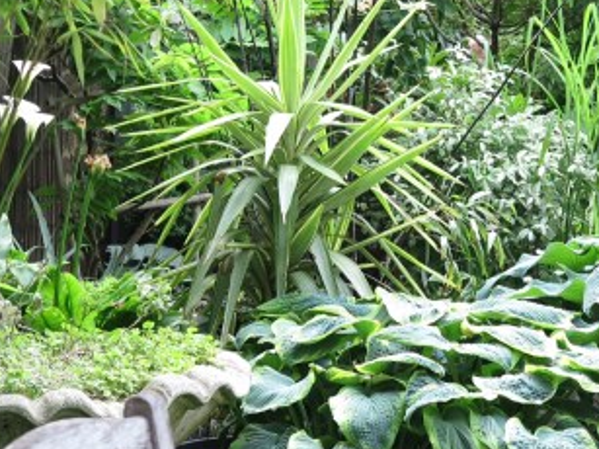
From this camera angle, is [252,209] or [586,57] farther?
[586,57]

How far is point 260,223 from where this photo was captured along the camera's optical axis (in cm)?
436

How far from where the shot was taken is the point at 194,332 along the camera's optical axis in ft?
12.1

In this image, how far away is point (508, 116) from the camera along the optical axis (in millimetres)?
5123

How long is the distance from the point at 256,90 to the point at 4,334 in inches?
43.7

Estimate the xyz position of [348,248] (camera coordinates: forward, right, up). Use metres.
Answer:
(4.55, 0.13, -0.07)

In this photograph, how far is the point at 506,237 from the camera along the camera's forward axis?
4784mm

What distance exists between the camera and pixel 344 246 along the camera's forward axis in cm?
462

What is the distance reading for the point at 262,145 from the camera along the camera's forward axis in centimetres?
434

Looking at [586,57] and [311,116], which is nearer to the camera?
[311,116]

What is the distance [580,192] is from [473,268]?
1.48 ft

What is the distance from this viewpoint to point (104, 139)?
5.16 m

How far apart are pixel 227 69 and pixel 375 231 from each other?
69 centimetres

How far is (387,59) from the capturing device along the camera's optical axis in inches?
212

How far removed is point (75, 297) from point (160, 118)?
1170 mm

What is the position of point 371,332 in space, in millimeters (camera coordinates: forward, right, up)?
(3758, 162, -242)

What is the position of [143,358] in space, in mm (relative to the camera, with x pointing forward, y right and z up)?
(3348, -307, -263)

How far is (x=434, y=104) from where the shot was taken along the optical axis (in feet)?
16.9

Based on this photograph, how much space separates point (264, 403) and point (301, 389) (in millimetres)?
94

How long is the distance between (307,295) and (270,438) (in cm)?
62
